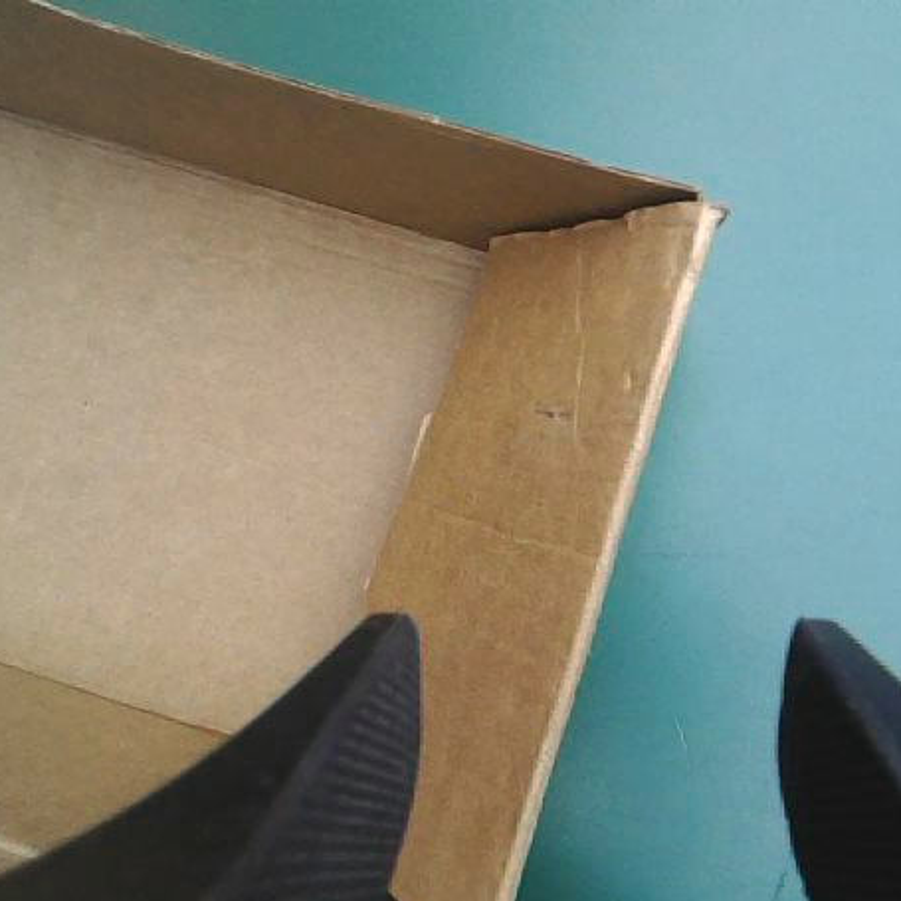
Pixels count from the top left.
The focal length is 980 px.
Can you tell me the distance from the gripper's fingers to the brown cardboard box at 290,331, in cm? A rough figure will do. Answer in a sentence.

The brown cardboard box at 290,331 sits 23 cm from the gripper's fingertips.

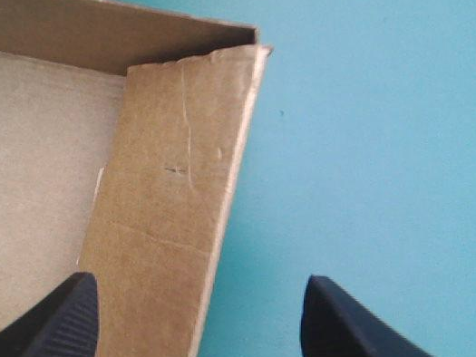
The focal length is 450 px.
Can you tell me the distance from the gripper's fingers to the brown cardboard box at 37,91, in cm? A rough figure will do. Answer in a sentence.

The brown cardboard box at 37,91 sits 21 cm from the gripper's fingertips.

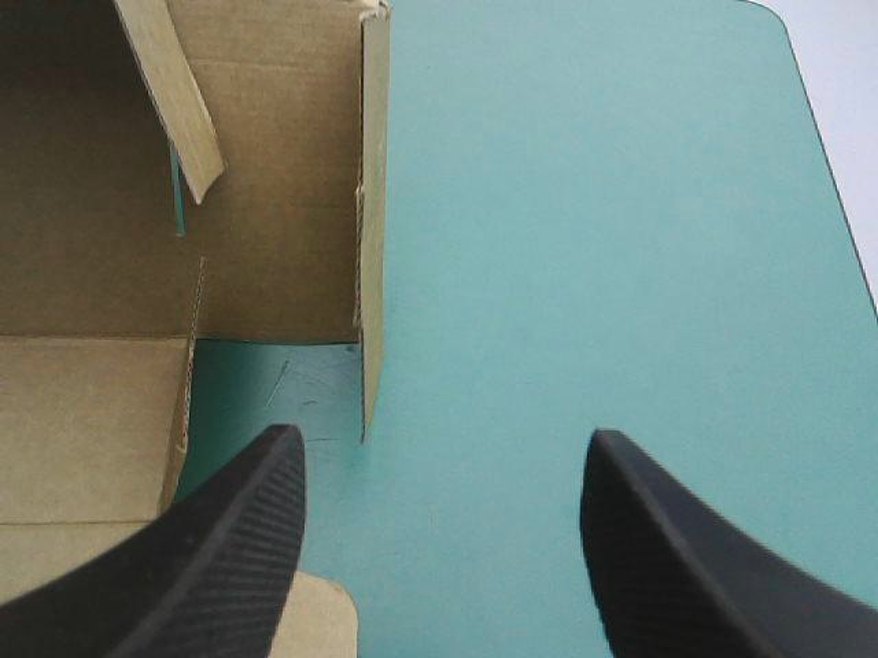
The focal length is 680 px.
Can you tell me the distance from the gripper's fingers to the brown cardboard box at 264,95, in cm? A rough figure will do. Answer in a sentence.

The brown cardboard box at 264,95 sits 21 cm from the gripper's fingertips.

